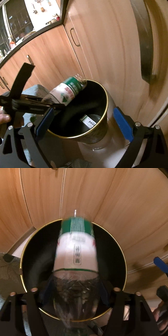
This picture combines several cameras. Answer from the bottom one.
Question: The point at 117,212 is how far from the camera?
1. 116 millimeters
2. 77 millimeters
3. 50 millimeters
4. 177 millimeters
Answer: 4

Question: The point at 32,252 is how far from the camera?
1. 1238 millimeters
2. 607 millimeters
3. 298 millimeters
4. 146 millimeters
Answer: 4

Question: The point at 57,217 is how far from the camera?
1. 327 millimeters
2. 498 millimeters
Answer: 1

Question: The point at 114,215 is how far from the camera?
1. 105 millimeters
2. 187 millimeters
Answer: 2

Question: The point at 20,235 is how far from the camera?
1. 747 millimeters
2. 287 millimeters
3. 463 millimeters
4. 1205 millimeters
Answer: 3

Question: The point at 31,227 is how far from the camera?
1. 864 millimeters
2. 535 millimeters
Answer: 2

